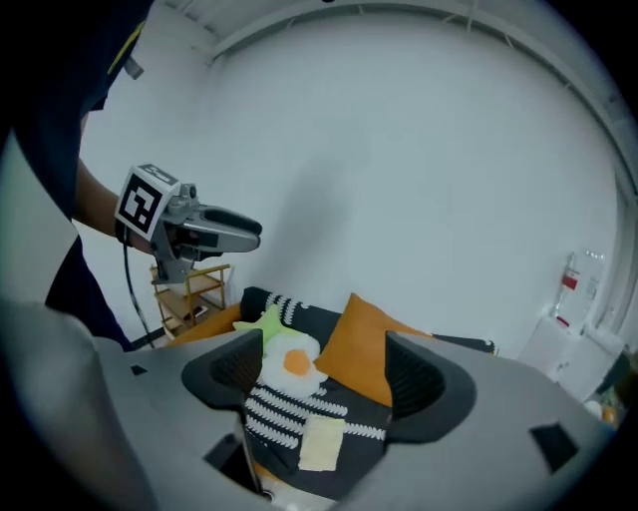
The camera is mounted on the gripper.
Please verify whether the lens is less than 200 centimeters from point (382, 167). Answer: Yep
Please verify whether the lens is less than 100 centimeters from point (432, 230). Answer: Yep
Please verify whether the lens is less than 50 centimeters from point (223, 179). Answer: Nope
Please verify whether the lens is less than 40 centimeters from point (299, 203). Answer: Nope
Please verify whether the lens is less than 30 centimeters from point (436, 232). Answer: Nope
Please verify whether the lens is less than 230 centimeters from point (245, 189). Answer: Yep
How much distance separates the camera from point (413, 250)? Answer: 68.0 centimeters
